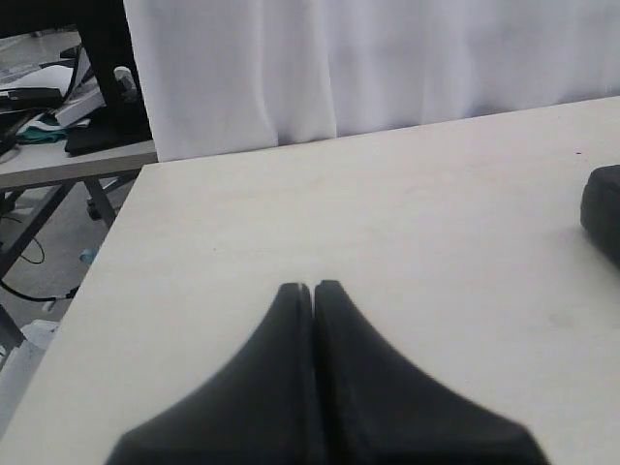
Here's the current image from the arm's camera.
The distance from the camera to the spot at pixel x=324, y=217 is 52 cm.
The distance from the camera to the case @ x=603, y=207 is 39 cm.
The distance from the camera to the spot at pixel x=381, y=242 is 46 cm.
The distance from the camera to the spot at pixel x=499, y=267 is 41 cm.
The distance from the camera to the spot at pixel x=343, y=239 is 48 cm.
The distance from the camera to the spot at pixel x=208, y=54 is 62 cm.
